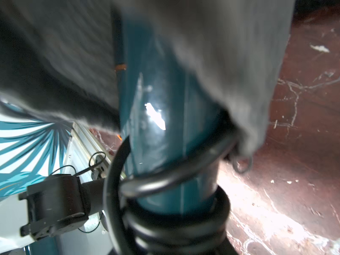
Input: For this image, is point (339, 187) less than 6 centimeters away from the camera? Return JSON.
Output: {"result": false}
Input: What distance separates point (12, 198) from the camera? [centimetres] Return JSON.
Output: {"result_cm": 21.3}
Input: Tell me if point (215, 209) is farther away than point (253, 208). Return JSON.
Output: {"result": false}
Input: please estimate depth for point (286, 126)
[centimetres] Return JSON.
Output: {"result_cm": 15.5}
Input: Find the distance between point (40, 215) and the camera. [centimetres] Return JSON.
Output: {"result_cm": 21.4}
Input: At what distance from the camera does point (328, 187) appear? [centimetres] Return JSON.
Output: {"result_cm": 13.5}
